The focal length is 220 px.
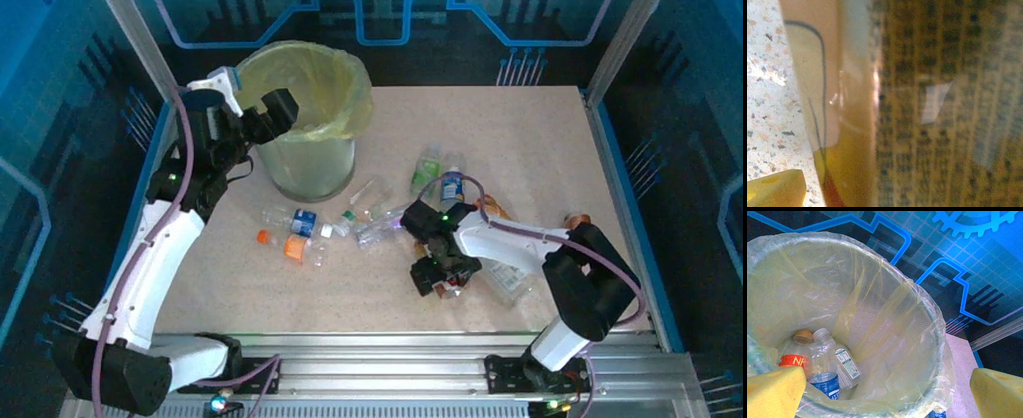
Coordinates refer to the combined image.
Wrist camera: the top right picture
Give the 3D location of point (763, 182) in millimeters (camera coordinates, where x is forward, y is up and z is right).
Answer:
(78, -28, -44)

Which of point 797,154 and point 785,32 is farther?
point 797,154

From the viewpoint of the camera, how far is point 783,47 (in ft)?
0.287

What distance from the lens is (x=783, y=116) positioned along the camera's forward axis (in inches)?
3.96

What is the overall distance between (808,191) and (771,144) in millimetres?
35

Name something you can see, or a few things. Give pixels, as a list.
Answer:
- orange-labelled clear plastic bottle [948,103]

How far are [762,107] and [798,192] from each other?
4.1 centimetres

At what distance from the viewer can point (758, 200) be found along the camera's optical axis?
66 mm

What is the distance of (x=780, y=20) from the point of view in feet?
0.272

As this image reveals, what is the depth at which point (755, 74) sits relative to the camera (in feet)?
0.301

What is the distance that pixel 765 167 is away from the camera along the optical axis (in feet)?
0.369

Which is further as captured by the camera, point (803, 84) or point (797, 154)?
point (797, 154)

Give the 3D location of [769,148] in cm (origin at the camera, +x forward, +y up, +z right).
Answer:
(10.7, -2.2, -5.7)

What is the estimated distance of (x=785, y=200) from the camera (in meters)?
0.080

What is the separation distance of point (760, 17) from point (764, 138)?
5.5 centimetres

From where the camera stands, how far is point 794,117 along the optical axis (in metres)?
0.101
